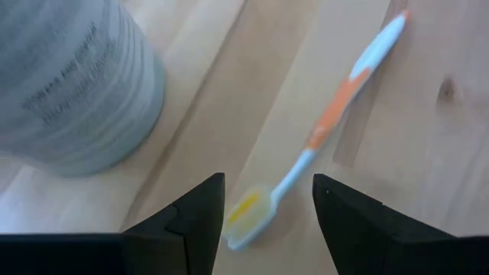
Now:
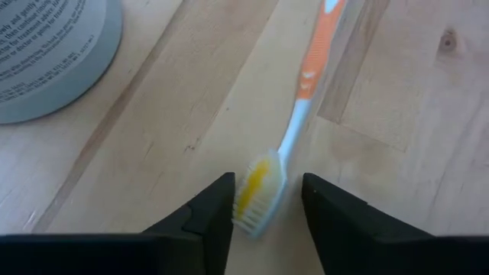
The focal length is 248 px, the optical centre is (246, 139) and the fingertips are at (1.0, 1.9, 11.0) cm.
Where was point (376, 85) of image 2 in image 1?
[383, 135]
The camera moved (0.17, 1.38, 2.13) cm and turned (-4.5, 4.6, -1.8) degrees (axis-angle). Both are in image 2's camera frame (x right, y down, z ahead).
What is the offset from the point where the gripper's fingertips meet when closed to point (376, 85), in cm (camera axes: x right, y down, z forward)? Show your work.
Same point in image 1: (383, 135)
Lens distortion: small
With the camera's turn undone = (383, 135) rotated by (4.5, -4.6, 1.8) degrees = (359, 120)
Disparity in y = 120 − 85 = 35 px
Pixels from centre = 120 − 139 = -19 px
Depth = (focal length × move down − pixels from centre × move ahead) ÷ disparity = (248 × 1.38 − (-19) × 2.13) ÷ 35 = (342.24 − (-40.47)) ÷ 35 = 382.71 ÷ 35 = 10.9 cm
Right of the camera = (x − centre x) × depth ÷ focal length = (376 − 246) × 10.9 ÷ 248 = 5.7 cm
Down from the camera = (y − centre y) × depth ÷ focal length = (85 − 139) × 10.9 ÷ 248 = -2.4 cm
Offset = (right, down, depth) − fingertips = (5.7, -2.4, 10.9) − (1.0, 1.9, 11.0) = (4.7, -4.3, -0.1) cm
Would closing now pinch that exact spot? no
